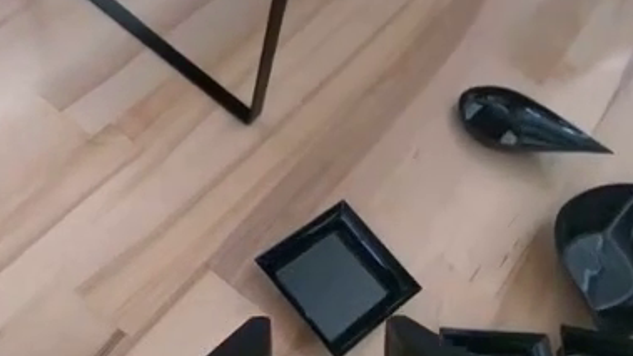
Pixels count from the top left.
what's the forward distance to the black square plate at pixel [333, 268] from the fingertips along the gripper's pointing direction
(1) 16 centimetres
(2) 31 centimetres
1
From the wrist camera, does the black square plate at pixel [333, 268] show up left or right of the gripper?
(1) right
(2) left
1
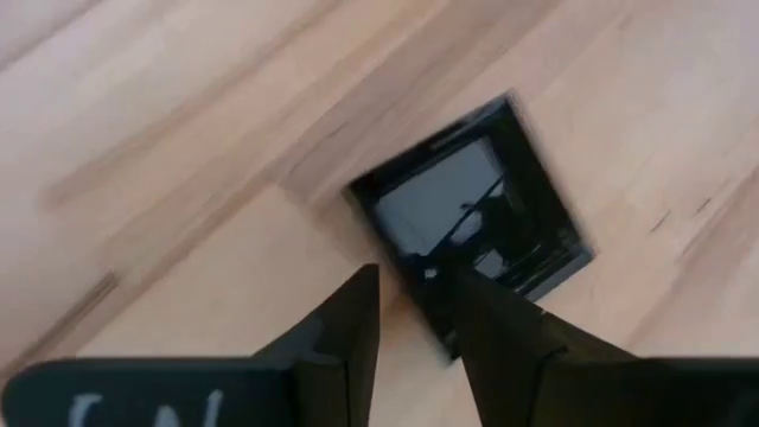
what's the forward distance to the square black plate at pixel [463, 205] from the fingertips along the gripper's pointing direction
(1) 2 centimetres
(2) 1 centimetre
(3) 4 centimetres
1
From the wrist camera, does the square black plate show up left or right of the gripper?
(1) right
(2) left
1
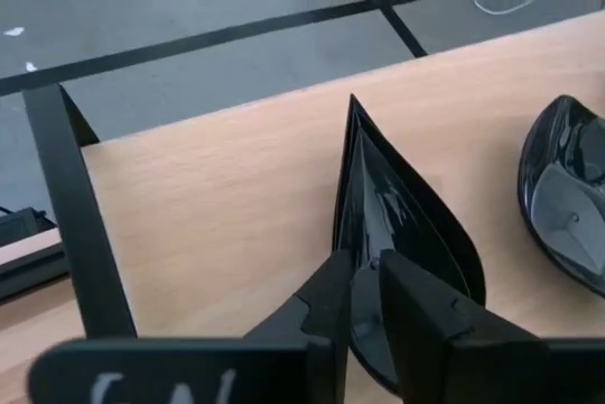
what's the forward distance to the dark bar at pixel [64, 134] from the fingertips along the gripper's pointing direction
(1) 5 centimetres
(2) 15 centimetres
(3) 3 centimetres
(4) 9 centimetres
3
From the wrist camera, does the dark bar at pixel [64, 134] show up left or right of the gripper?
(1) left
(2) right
1
